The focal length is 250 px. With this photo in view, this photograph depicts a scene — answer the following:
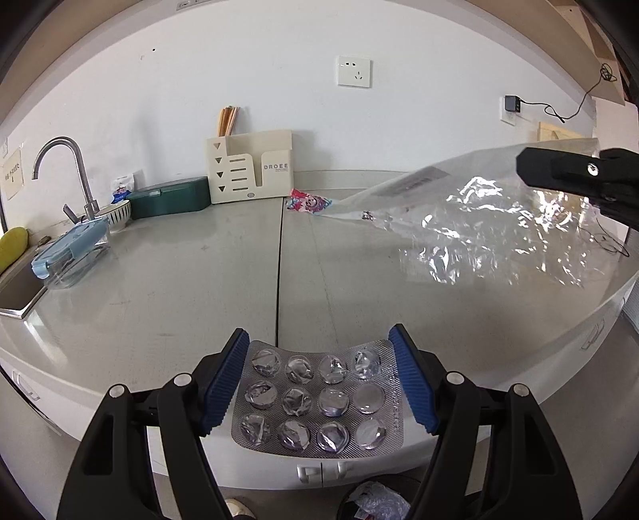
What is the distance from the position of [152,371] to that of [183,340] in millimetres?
43

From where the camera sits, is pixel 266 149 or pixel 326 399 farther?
pixel 266 149

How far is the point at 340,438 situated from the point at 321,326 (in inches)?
5.02

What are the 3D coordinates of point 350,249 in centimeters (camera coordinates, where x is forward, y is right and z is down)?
(33.6, 4.2, -2.2)

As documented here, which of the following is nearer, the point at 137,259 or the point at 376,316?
the point at 376,316

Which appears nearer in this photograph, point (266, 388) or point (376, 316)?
point (266, 388)

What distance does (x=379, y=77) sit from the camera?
1.671 feet

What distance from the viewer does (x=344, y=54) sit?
0.469m

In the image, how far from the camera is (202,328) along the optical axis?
0.204m

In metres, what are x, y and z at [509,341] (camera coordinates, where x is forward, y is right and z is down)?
(0.173, 0.178, 0.071)

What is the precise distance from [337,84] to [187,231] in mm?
513

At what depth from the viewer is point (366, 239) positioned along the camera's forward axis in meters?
0.361

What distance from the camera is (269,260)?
1.026ft

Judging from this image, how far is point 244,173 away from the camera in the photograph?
530 mm

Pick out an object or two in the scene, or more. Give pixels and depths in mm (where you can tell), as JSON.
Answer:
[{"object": "blue-lidded container", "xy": [68, 250]}, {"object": "trash bin", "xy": [376, 504]}, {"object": "striped bowl", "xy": [118, 214], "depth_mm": 448}, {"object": "red-and-blue wrapper", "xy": [308, 202], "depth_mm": 474}, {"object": "cream organizer", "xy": [252, 164], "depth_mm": 522}, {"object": "green box", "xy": [172, 198], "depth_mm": 510}]

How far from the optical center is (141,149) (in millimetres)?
521

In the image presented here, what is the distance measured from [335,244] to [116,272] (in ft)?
1.159

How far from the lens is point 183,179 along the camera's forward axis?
0.591 m
